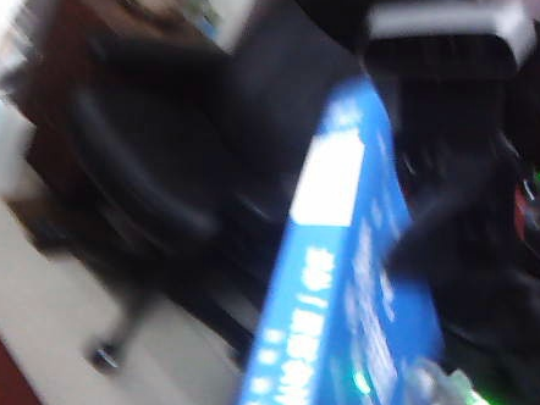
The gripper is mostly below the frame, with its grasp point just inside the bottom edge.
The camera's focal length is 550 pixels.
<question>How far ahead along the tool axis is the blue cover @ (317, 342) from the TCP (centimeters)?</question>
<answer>about 3 cm</answer>
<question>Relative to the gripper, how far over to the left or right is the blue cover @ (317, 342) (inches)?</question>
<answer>right 1 in</answer>
